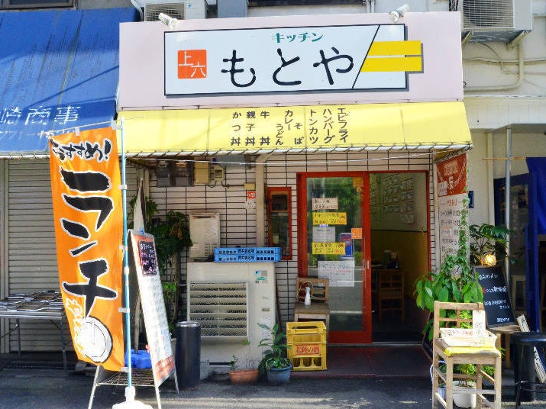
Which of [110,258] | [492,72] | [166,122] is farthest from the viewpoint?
[492,72]

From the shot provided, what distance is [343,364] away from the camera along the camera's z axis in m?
7.98

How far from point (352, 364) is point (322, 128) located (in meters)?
3.69

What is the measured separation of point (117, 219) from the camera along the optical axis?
5866 mm

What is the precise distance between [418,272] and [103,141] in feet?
21.3

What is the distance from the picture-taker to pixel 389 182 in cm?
1136

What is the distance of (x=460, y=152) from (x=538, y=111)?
196cm

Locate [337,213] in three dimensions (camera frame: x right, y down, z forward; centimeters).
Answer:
(112, 15, 894)

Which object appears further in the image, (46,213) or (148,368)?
(46,213)

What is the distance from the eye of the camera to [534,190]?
7633 millimetres

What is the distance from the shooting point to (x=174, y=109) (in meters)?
7.21

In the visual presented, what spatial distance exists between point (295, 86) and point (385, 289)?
518 centimetres

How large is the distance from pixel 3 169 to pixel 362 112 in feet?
20.3

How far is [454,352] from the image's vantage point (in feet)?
17.9

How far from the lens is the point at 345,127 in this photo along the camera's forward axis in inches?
269

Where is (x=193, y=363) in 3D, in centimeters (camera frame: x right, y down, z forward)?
(-109, 218, 708)

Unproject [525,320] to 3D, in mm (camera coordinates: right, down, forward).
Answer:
(3500, 1607, 7217)

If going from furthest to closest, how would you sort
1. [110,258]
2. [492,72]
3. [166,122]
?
1. [492,72]
2. [166,122]
3. [110,258]

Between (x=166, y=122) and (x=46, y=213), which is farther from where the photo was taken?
(x=46, y=213)

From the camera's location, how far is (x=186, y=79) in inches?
285

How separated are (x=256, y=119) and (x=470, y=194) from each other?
158 inches

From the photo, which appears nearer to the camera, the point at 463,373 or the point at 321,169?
the point at 463,373

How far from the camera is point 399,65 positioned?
278 inches
